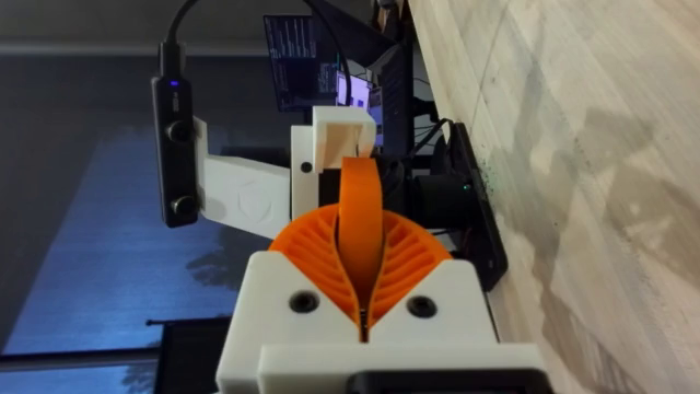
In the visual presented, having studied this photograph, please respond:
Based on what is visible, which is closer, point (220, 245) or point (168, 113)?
point (168, 113)

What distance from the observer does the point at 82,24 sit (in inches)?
111.26

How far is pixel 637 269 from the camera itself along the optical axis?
224 millimetres

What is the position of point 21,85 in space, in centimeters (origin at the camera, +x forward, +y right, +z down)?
(273.9, -228.7, -72.4)

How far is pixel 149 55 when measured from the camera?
9.908 feet

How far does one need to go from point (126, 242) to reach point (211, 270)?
51.4cm

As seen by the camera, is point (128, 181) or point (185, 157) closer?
point (185, 157)

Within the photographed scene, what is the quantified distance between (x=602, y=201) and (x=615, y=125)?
0.157ft

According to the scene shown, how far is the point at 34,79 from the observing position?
2.78 m

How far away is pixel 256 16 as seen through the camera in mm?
3058

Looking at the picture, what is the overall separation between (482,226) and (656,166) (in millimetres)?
211

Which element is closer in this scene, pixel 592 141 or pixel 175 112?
pixel 592 141

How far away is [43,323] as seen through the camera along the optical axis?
6.637 ft

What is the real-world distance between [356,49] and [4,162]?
8.450ft

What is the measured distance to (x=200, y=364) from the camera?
174.6 centimetres

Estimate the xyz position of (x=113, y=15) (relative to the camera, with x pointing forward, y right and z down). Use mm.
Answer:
(2814, -1702, -1238)

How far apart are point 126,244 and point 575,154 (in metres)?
2.45

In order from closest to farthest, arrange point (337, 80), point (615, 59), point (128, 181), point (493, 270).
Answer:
1. point (615, 59)
2. point (493, 270)
3. point (337, 80)
4. point (128, 181)

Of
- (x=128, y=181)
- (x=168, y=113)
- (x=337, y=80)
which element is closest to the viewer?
(x=168, y=113)

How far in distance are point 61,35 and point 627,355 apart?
367.5 cm

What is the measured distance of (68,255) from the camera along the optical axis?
2.19m

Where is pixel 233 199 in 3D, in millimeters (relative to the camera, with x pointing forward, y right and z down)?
(324, -98, 7)

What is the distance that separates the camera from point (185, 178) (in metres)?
0.33
